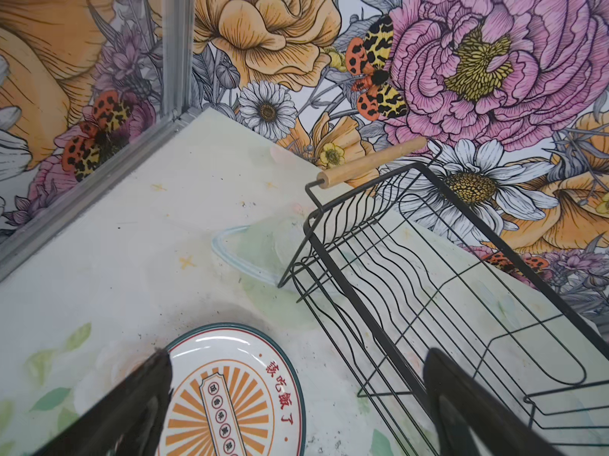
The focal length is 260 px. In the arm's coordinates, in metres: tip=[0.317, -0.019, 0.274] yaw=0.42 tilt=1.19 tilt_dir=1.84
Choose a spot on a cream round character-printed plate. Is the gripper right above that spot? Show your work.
Cream round character-printed plate: pixel (236, 412)
Spot straight below the gripper: (214, 421)
Gap right in the picture ≈ 0.021 m
Gap up in the picture ≈ 0.007 m
Picture right, in the arm's axes = (cos(yaw), sin(yaw)) = (cos(0.42), sin(0.42)) = (0.913, 0.408)
Picture up, in the arm's axes = (-sin(yaw), cos(yaw)) = (-0.408, 0.913)
Move = gap right × picture right + gap up × picture up = 0.021 × (0.913, 0.408) + 0.007 × (-0.408, 0.913) = (0.016, 0.015) m
New position = tip + move = (0.317, -0.019) + (0.016, 0.015) = (0.333, -0.004) m
Distance to move = √(0.016² + 0.015²) = 0.022 m
Lined up (within 0.02 m)? 0.022 ≥ 0.02, so no
